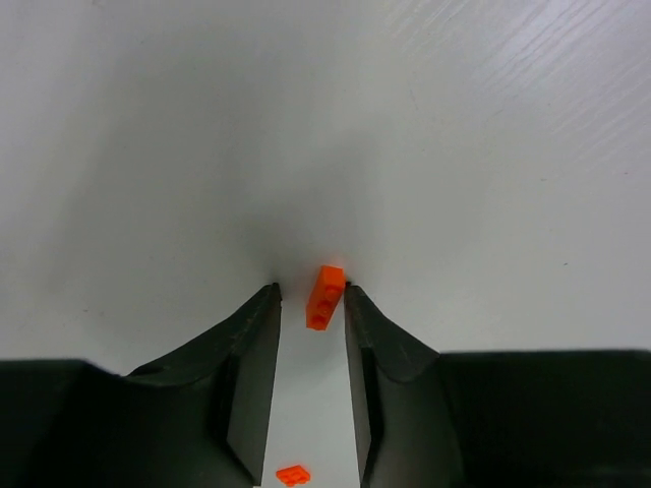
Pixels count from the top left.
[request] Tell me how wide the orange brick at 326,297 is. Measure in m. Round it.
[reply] 0.01 m
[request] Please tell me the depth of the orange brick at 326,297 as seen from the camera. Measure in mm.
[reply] 143 mm
